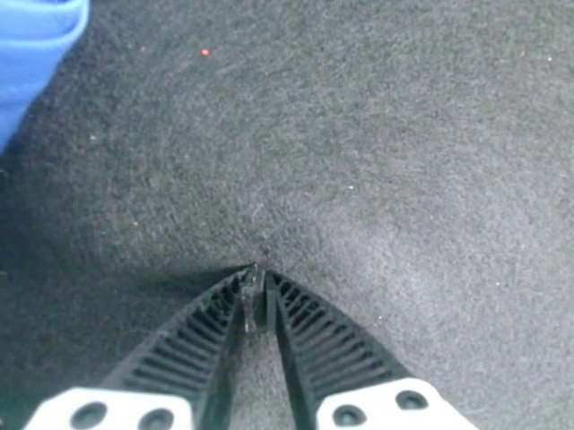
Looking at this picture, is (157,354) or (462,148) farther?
(462,148)

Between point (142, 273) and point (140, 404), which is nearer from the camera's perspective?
point (140, 404)

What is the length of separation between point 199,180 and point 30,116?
5.6 cm

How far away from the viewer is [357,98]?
141 millimetres

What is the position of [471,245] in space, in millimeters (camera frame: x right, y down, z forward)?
(70, 13, 151)

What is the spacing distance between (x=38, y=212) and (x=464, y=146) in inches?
5.77

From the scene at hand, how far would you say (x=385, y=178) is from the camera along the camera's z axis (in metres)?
0.145

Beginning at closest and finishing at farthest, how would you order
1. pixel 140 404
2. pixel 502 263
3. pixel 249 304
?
pixel 140 404
pixel 249 304
pixel 502 263

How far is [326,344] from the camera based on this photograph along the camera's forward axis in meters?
0.095

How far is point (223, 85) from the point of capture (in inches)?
5.33

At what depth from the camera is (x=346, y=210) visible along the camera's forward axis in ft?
0.475

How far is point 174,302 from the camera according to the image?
140 millimetres

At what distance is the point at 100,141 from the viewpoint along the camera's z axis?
0.133m

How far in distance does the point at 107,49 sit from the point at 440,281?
139mm

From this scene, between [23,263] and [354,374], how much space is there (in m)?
0.110

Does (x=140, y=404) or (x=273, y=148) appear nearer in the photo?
(x=140, y=404)

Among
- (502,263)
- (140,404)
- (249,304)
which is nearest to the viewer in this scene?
(140,404)

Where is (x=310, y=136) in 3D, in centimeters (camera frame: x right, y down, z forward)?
(1.0, -2.5, 14.1)

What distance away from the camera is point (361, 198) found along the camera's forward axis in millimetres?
145

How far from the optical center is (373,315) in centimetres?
14.9

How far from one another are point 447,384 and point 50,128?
0.545 ft

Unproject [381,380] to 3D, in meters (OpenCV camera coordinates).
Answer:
(0.021, 0.035, 0.084)
